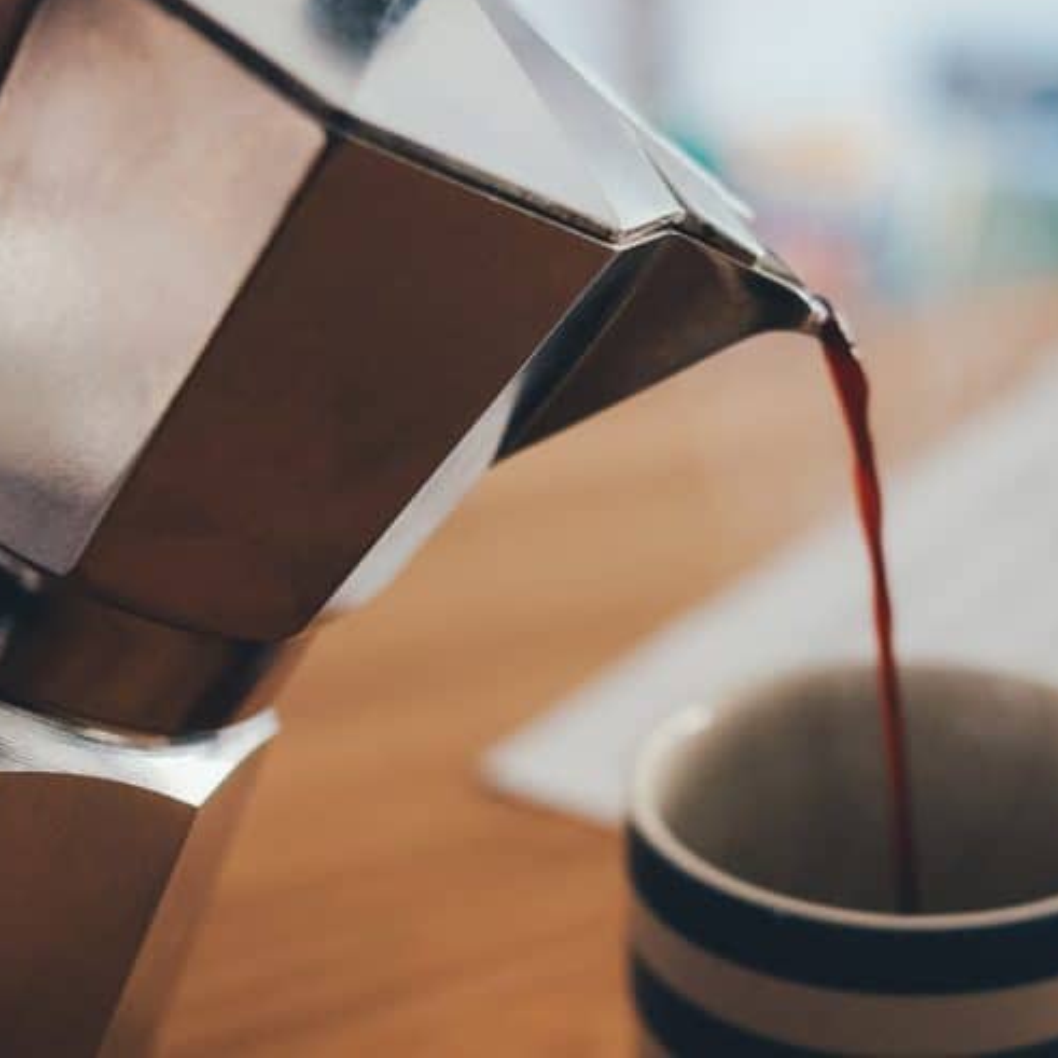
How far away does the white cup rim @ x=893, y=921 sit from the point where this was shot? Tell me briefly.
Depth: 43.0 centimeters.

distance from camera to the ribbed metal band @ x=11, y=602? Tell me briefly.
About 41.7 centimeters.

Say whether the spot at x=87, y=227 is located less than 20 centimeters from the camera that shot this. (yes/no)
No.

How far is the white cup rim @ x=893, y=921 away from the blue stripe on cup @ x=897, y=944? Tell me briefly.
Around 0.3 centimeters.

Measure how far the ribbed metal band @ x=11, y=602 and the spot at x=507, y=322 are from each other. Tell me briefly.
Around 7.5 centimeters, point to point.

